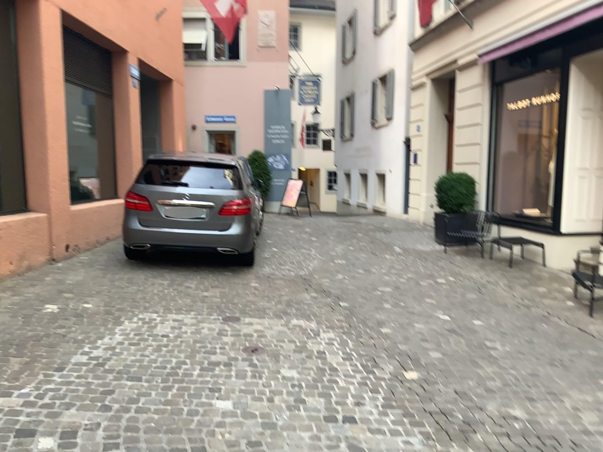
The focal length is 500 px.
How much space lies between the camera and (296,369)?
3680 millimetres

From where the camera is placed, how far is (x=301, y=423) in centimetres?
291

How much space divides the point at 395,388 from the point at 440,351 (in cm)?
97

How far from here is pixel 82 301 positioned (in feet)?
15.9

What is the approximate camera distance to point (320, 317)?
16.2ft

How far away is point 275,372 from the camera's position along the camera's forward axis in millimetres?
3605

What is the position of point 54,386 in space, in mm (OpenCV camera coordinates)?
(-1483, 979, 3061)

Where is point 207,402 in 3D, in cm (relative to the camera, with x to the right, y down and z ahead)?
(-55, 108, 306)

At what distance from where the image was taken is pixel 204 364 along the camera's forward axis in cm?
361

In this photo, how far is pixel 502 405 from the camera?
3418 mm

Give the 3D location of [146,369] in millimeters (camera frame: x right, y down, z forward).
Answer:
(-1035, 987, 3439)

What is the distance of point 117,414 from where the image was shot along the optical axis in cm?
281

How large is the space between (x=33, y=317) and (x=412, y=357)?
321 centimetres

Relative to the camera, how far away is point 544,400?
3543 mm
